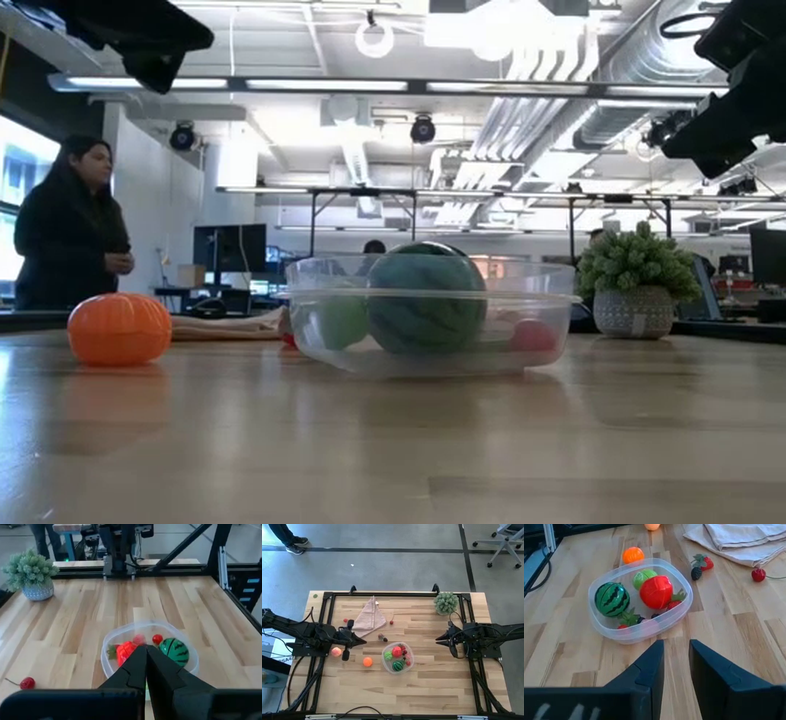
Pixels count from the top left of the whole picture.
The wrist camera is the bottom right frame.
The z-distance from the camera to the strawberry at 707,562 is 394 millimeters.
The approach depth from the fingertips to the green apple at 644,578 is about 255 millimeters.
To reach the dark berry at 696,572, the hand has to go right.
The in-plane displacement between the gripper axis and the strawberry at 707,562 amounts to 83 millimeters right and 19 millimeters up.
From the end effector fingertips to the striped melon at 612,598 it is 218 millimeters.
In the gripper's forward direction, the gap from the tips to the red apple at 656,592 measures 203 millimeters.
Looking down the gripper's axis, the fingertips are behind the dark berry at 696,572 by 295 millimeters.
